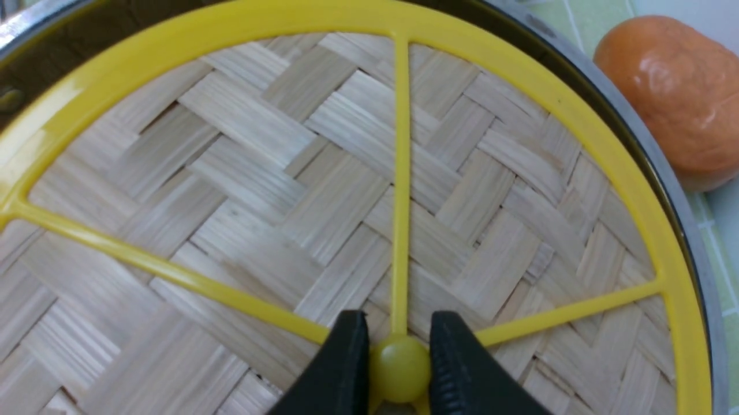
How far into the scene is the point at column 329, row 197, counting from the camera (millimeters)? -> Looks like 126 mm.
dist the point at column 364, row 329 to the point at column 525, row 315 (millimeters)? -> It comes to 44 mm.
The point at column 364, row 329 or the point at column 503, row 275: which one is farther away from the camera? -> That's the point at column 503, row 275.
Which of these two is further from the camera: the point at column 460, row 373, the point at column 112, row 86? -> The more distant is the point at column 112, row 86.
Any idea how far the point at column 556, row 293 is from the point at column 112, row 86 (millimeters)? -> approx 119 mm
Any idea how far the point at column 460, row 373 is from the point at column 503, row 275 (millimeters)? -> Straight line: 44 mm.
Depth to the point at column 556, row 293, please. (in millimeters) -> Estimated at 132 mm.
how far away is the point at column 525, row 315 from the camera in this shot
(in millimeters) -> It's roughly 126 mm from the lens.
